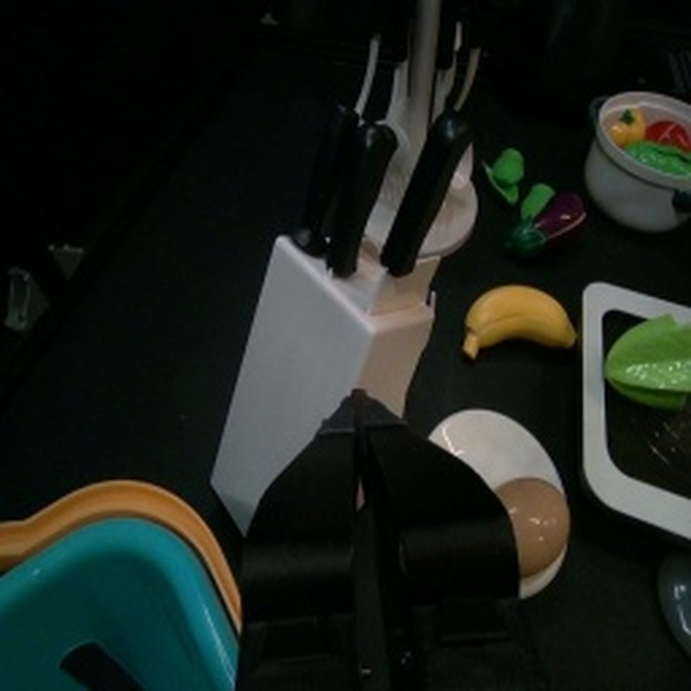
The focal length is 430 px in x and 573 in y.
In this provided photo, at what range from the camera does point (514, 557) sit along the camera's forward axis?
7.1cm

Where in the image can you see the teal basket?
(109, 581)

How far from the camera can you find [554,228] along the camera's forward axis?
1.252ft

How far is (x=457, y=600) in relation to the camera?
71mm

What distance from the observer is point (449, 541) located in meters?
0.072

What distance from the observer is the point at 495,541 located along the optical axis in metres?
0.072

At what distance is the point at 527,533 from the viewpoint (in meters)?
0.235
